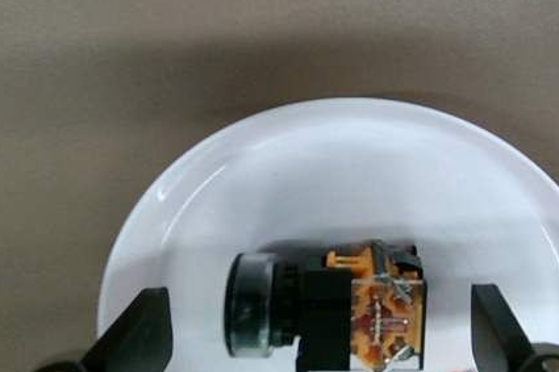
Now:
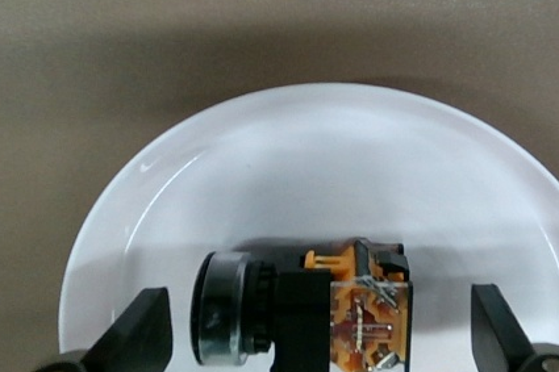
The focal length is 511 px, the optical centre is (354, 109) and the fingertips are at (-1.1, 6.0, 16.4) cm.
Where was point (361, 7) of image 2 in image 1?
[378, 27]
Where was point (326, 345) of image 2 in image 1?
[347, 338]
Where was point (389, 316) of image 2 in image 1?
[406, 311]
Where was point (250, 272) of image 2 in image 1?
[277, 271]
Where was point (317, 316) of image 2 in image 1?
[338, 311]
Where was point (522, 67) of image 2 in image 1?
[525, 83]
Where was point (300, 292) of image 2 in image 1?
[323, 289]
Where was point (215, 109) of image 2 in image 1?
[242, 123]
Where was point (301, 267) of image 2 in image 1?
[323, 266]
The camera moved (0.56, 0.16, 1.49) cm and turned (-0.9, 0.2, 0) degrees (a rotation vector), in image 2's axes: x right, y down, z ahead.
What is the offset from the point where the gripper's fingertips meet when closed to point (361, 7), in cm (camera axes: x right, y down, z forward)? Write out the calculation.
Match in image 1: (378, 27)
Lens distortion: small, but the point shifts too little to triangulate reliably
Depth by eye ≈ 16.3 cm
Right of the camera = (x − centre x) × depth / focal length = (361 − 354) × 16.3 / 511 = 0.2 cm
Down from the camera = (y − centre y) × depth / focal length = (7 − 109) × 16.3 / 511 = -3.3 cm
From the fingertips = (right, down, depth) − fingertips = (0.2, -3.3, 16.3) − (-1.1, 6.0, 16.4) = (1.3, -9.3, -0.1) cm
Between the fingers? no
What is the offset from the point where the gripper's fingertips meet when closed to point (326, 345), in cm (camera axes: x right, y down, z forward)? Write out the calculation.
Match in image 1: (347, 338)
Lens distortion: small
With the camera's turn undone = (347, 338) rotated by (0.9, -0.2, 0) degrees = (345, 328)
Disparity in x = 345 − 326 = 19 px
Pixels from centre = 345 − 354 = -9 px
Depth = (focal length × move right − pixels from centre × move ahead) / disparity = (511 × 0.56 − (-9) × 1.49) / 19 = (286.16 − (-13.41)) / 19 = 299.57 / 19 = 15.8 cm
Right of the camera = (x − centre x) × depth / focal length = (326 − 354) × 15.8 / 511 = -0.9 cm
Down from the camera = (y − centre y) × depth / focal length = (345 − 109) × 15.8 / 511 = 7.3 cm
From the fingertips = (right, down, depth) − fingertips = (-0.9, 7.3, 15.8) − (-1.1, 6.0, 16.4) = (0.2, 1.3, -0.6) cm
Between the fingers? maybe
